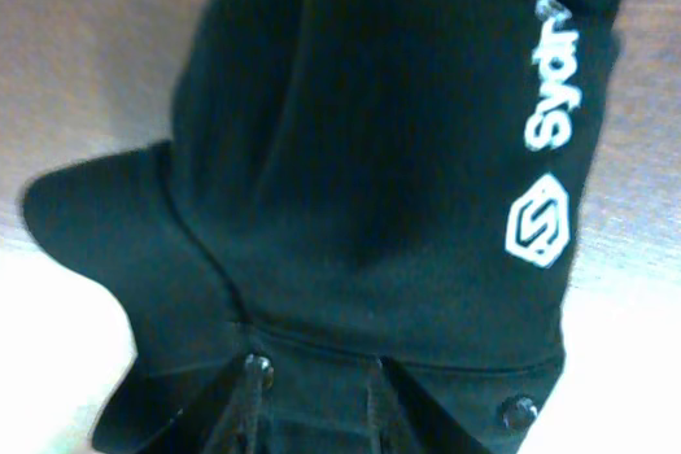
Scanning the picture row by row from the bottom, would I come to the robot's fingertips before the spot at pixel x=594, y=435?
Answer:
No.
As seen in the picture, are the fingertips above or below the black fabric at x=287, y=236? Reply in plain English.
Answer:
In the picture, the fingertips are below the black fabric at x=287, y=236.
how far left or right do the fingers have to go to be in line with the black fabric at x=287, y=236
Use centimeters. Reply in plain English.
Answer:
Roughly 1.0 cm to the left for the black fabric at x=287, y=236.
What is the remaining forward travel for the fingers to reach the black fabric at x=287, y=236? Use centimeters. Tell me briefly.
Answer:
Roughly 8.5 cm.
